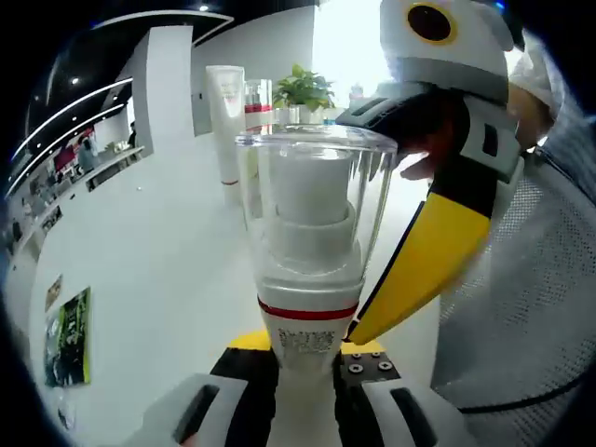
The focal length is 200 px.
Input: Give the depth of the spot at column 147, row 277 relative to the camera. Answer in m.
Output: approx. 0.152 m
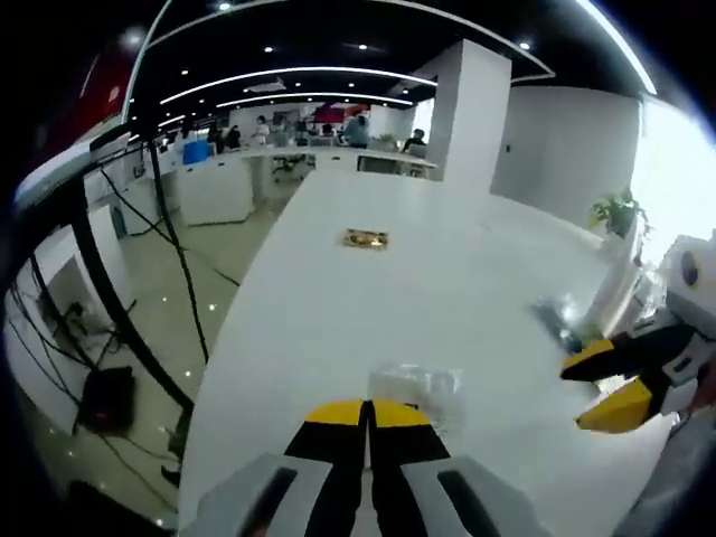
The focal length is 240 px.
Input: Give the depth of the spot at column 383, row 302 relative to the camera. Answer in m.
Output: approx. 0.237 m
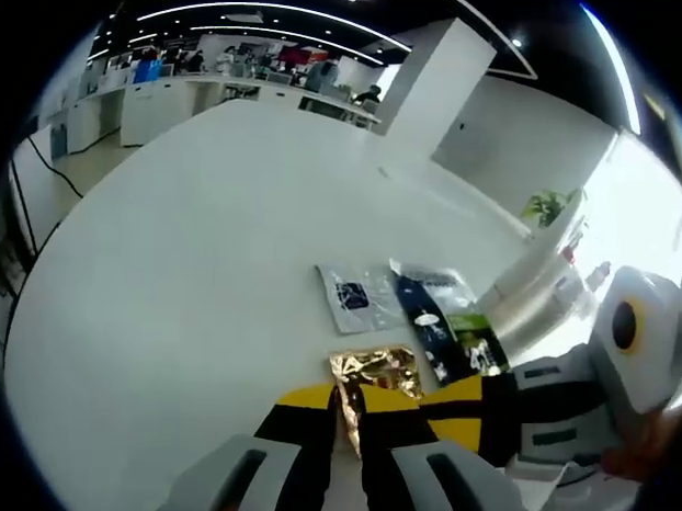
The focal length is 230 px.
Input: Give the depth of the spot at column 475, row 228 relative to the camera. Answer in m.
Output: approx. 0.472 m
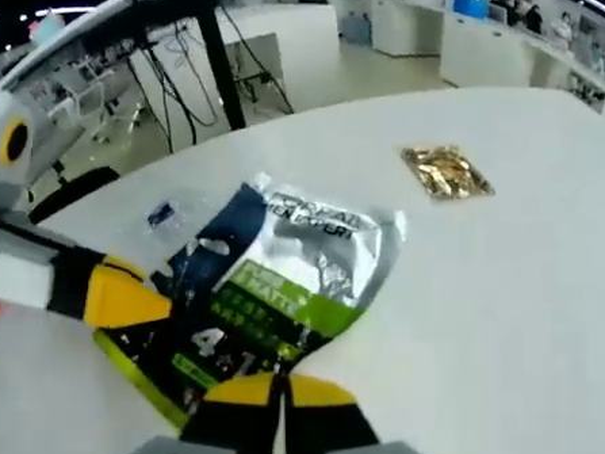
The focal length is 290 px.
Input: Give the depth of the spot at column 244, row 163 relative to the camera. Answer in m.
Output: approx. 0.234 m
